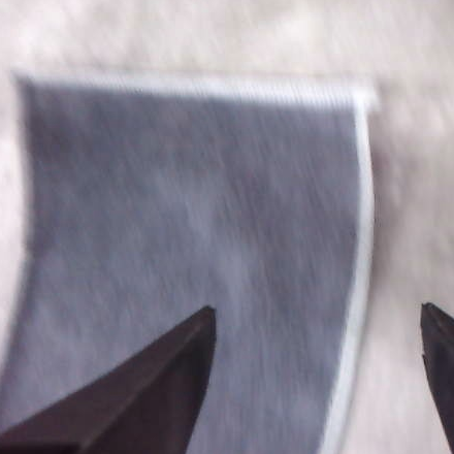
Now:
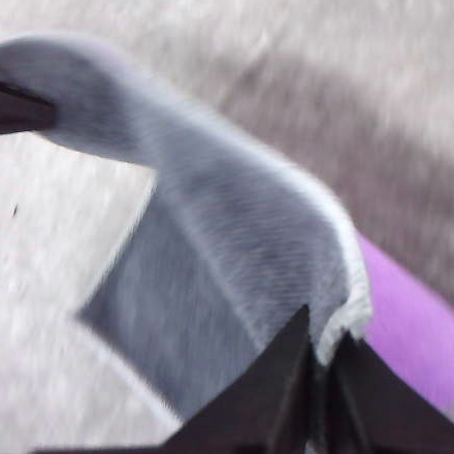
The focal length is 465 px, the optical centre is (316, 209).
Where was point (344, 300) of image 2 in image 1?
moved
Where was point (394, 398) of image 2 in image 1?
on the gripper
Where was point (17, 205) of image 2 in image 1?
out of view
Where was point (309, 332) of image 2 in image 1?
on the gripper
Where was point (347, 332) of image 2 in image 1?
on the gripper
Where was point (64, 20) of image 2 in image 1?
out of view
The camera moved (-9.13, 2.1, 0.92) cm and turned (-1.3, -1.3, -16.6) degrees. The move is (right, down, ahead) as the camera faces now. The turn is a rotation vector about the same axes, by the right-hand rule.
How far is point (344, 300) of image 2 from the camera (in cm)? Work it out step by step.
In image 1: it moved, so can't triangulate
Depth by eye ≈ 10.5 cm
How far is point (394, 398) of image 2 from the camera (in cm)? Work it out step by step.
In image 1: it moves with the camera, so can't triangulate
Depth by eye ≈ 7.8 cm
